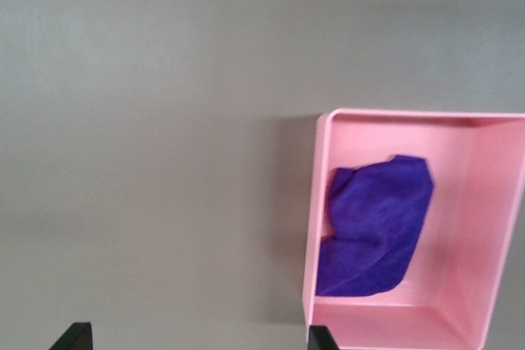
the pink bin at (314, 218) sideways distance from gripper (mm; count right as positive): +132
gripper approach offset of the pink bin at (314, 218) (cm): 34.0
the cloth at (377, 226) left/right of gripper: right
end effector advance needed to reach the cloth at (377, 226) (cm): 36.0
